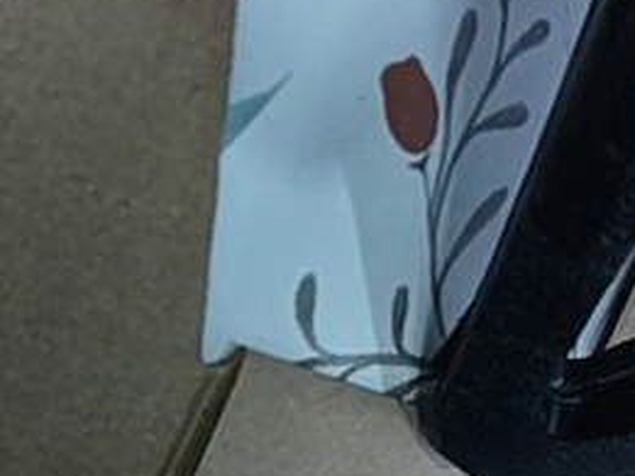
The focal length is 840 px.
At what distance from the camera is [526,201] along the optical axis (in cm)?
6.9

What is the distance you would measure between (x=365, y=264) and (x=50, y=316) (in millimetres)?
34

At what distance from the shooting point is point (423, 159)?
0.088 m

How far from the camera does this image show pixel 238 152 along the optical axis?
7.6cm

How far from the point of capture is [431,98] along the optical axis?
0.087 meters

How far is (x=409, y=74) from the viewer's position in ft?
0.277

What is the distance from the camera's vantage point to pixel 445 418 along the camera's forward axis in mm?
91

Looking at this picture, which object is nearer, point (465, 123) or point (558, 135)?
point (558, 135)

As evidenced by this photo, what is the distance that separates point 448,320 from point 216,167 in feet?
0.121

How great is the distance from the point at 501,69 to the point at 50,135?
51 mm

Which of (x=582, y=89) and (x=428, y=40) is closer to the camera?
(x=582, y=89)

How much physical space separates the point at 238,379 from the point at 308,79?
0.098 feet

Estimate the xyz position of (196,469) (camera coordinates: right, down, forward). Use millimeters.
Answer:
(-12, 23, 81)

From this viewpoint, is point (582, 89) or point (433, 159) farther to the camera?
point (433, 159)

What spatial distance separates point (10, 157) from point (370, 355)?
0.045 metres

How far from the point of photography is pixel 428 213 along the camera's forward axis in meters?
0.091

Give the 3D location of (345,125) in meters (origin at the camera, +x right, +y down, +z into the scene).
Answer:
(0.003, -0.011, 0.082)

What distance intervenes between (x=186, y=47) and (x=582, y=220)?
3.6cm

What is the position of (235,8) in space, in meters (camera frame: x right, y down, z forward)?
(-0.007, -0.020, 0.072)

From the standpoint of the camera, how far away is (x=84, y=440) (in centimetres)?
7.4

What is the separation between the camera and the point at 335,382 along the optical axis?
89 mm
